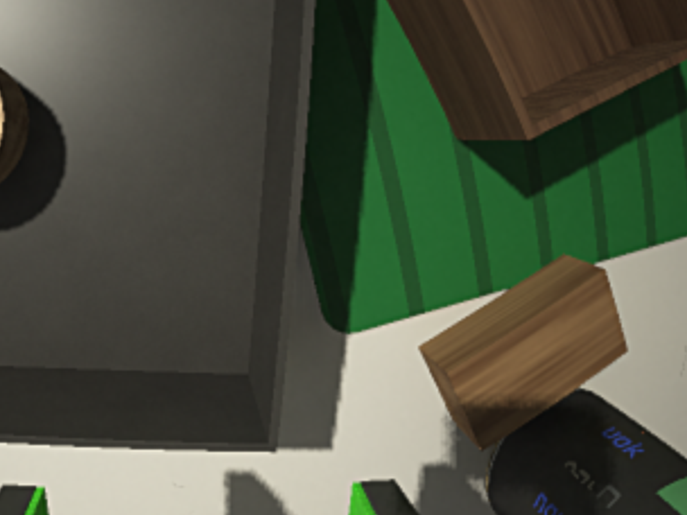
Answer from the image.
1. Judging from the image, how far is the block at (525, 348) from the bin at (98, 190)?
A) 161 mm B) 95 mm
A) 161 mm
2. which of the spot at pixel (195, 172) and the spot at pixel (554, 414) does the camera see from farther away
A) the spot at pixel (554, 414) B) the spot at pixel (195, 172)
A) the spot at pixel (554, 414)
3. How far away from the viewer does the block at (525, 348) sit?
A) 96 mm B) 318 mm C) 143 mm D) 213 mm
D) 213 mm
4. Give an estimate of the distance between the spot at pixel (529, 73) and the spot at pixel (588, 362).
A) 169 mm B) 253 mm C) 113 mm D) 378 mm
C) 113 mm
